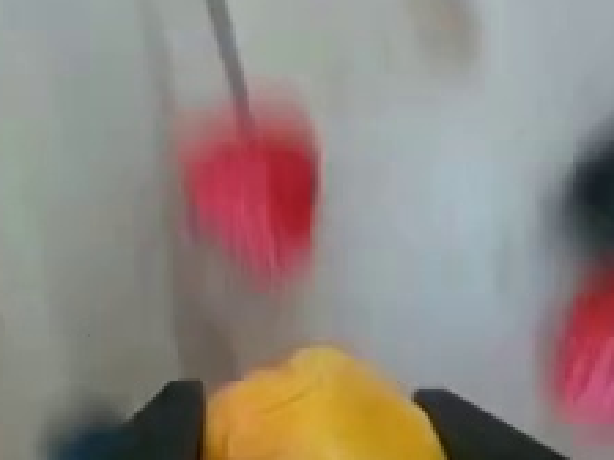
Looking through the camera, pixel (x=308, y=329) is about 158 millimeters away.
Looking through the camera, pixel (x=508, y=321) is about 158 millimeters away.
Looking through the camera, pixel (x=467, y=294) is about 159 millimeters away.
